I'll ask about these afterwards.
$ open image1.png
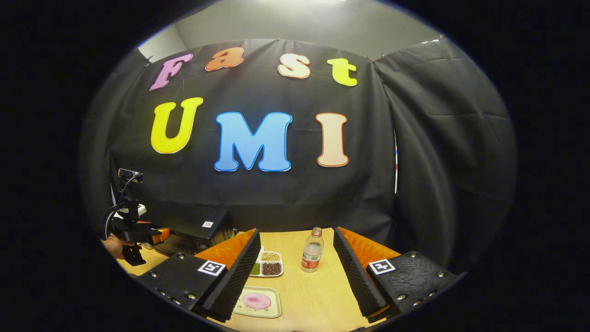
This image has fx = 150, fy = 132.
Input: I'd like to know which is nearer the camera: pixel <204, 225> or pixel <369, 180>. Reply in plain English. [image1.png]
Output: Pixel <204, 225> is nearer.
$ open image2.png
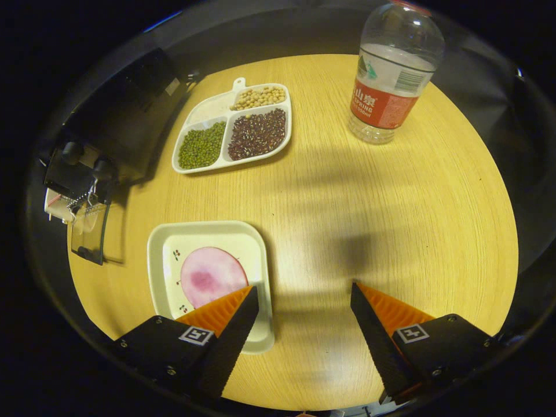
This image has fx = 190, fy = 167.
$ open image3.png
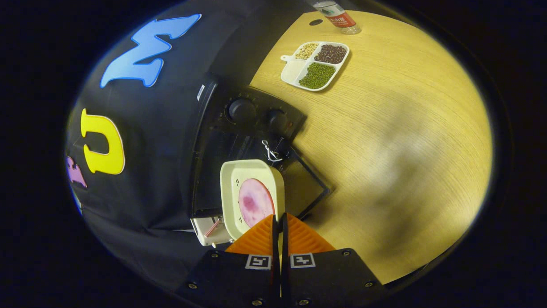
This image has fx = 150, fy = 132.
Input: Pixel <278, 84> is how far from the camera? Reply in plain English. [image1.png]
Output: That's 58.0 centimetres.
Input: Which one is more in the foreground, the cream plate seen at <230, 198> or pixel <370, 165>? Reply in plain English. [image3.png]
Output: Pixel <370, 165> is nearer.
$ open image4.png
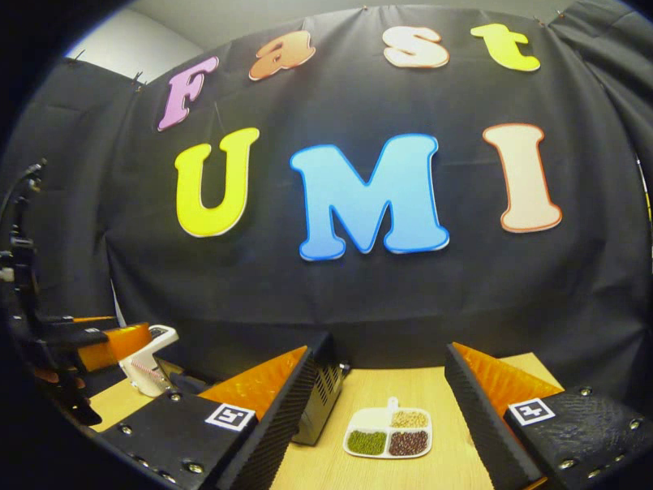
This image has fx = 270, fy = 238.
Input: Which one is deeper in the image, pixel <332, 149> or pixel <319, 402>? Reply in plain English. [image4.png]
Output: Pixel <332, 149>.
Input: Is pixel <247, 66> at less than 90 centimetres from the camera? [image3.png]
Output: yes
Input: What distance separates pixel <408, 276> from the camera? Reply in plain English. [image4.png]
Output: That's 52.6 centimetres.
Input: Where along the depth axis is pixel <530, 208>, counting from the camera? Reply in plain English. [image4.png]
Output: 42.1 centimetres or so.
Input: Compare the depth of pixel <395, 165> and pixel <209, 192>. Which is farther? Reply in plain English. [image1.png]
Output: Pixel <395, 165> sits farther back.
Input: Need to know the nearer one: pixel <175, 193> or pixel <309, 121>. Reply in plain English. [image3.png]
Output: Pixel <309, 121>, by the look of it.
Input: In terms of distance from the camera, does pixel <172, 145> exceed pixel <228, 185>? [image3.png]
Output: yes
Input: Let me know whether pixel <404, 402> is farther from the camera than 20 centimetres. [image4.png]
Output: yes
